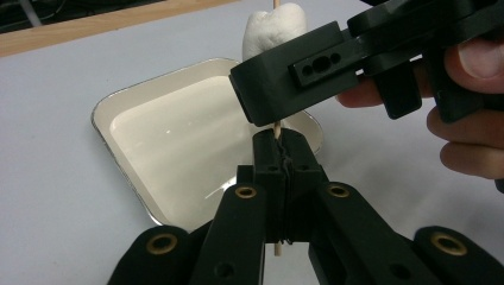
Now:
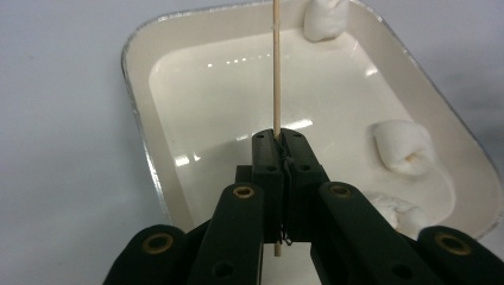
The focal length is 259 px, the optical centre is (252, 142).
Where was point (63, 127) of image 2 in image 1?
[62, 168]
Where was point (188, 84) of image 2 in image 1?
[134, 128]
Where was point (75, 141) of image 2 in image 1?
[71, 174]
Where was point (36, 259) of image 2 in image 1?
[61, 236]
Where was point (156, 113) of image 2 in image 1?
[118, 146]
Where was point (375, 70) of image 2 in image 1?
hidden
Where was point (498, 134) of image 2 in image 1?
[332, 108]
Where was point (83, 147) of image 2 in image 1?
[77, 175]
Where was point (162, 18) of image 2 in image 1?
[110, 95]
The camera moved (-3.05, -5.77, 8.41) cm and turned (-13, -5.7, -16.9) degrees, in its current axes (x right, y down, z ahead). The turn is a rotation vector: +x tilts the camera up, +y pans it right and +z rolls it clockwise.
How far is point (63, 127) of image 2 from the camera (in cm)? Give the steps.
Same point in image 1: (62, 168)
Lens distortion: small
With the camera's turn undone = (62, 168) rotated by (13, 5.7, 16.9) degrees = (104, 59)
Shift in y = 59 − 127 = -68 px
Pixels from centre = 59 − 142 = -83 px
Depth = (focal length × move down − pixels from centre × move ahead) / shift = (259 × (-5.77) − (-83) × 8.41) / (-68) = (-1494.43 − (-698.03)) / (-68) = -796.4 / (-68) = 11.7 cm
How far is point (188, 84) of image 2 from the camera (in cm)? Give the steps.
Same point in image 1: (134, 128)
Lens distortion: small
With the camera's turn undone = (134, 128) rotated by (13, 5.7, 16.9) degrees = (176, 39)
Shift in y = 39 − 84 = -45 px
Pixels from centre = 39 − 142 = -103 px
Depth = (focal length × move down − pixels from centre × move ahead) / shift = (259 × (-5.77) − (-103) × 8.41) / (-45) = (-1494.43 − (-866.23)) / (-45) = -628.2 / (-45) = 14.0 cm
